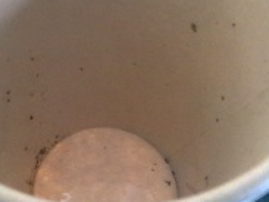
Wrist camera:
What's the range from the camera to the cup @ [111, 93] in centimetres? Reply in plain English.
Somewhere near 15.3 centimetres.
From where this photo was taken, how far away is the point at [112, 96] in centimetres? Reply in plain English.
Looks like 15.4 centimetres.
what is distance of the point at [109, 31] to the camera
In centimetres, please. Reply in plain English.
That's 12.2 centimetres.
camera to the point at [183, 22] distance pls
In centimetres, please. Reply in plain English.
Approximately 10.4 centimetres.
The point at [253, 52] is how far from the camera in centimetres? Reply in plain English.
The point at [253, 52] sits about 8.8 centimetres away.
